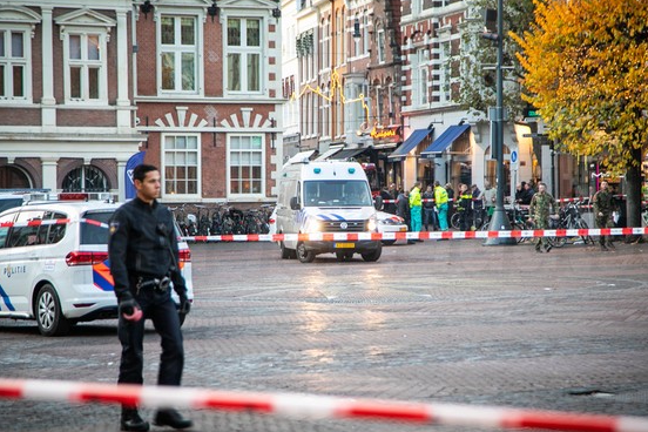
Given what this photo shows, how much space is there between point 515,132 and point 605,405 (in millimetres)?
46108

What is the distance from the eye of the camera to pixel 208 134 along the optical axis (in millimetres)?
49020

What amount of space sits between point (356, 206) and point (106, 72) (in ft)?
60.0

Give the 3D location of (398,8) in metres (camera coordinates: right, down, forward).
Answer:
(3.94, -10.94, 69.76)

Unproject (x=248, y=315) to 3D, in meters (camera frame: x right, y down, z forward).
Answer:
(-1.02, 1.34, 17.78)

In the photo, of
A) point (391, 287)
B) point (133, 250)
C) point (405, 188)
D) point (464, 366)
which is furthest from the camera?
point (405, 188)

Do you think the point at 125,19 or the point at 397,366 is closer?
the point at 397,366

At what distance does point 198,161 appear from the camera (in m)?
48.9

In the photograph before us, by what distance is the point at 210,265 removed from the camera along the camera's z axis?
30949 mm

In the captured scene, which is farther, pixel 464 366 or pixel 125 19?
pixel 125 19

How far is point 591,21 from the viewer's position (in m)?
36.3

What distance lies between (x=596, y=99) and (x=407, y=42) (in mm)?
30807

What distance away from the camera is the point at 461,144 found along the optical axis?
59404mm

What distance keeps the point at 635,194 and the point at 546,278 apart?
45.9 feet

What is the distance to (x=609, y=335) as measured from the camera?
14522 millimetres

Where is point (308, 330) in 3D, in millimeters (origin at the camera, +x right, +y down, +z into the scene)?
(-187, 1351, 15548)

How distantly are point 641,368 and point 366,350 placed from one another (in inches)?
114

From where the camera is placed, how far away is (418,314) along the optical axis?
1748 cm

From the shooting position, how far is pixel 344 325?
16.1 metres

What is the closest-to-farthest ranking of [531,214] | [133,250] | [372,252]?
[133,250], [372,252], [531,214]

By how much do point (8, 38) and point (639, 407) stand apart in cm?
3835

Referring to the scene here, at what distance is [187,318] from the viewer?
56.7 ft

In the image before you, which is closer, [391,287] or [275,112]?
[391,287]
